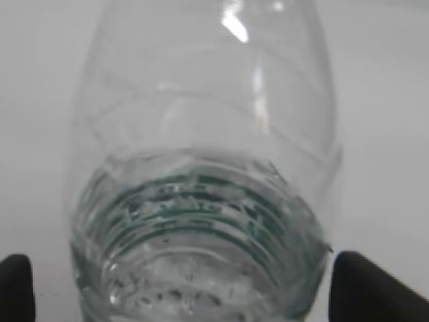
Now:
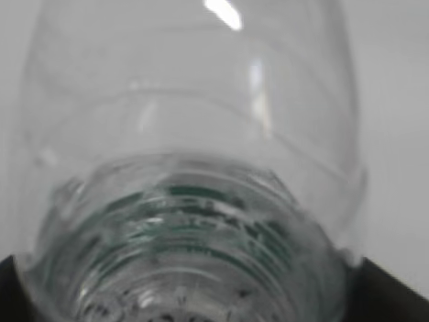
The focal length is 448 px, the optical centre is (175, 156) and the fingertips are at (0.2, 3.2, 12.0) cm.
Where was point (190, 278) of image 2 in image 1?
[197, 258]
